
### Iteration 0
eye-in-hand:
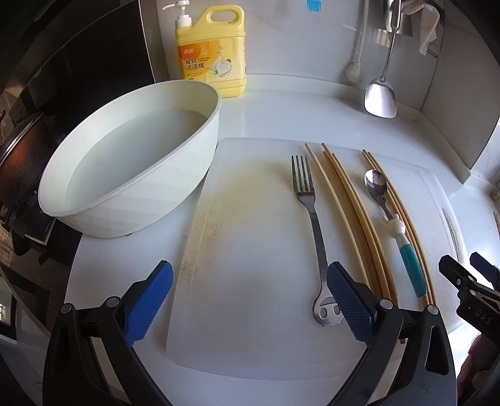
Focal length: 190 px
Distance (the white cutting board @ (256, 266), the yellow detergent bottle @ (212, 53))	37 centimetres
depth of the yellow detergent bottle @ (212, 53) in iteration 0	27 centimetres

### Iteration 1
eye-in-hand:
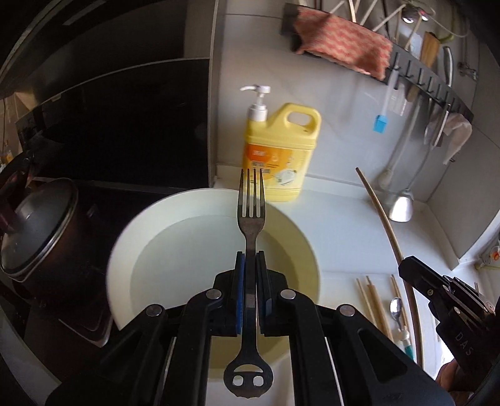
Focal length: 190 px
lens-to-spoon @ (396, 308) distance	23 centimetres
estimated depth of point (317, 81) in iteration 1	31 centimetres
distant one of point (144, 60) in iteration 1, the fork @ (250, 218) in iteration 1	Point (144, 60) in iteration 1
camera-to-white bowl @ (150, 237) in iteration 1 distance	30 centimetres
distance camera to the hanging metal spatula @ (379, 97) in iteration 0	31 centimetres
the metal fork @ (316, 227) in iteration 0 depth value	17 centimetres
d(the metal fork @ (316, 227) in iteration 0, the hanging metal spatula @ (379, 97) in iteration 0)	39 centimetres
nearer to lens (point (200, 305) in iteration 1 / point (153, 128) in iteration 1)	Point (200, 305) in iteration 1
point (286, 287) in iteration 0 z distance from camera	14 centimetres
